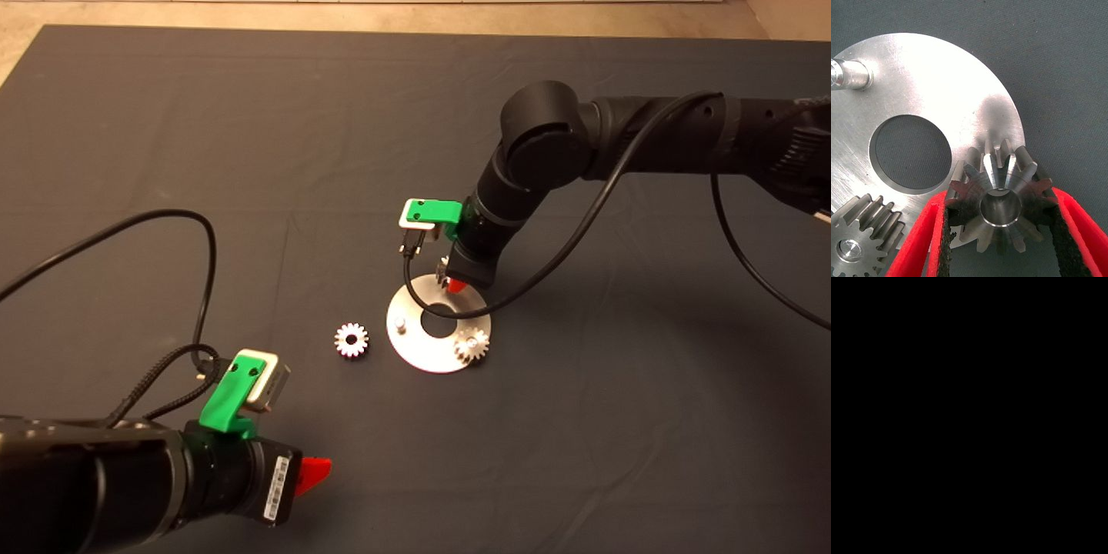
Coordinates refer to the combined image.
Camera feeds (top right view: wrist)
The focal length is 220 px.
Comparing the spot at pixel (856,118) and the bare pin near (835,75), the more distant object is the spot at pixel (856,118).
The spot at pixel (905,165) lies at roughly 6 inches from the camera.
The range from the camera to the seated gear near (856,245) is 5 inches.
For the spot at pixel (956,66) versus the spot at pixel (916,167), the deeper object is the spot at pixel (916,167).
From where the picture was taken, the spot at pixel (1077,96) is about 5 inches away.
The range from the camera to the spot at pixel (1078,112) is 5 inches.
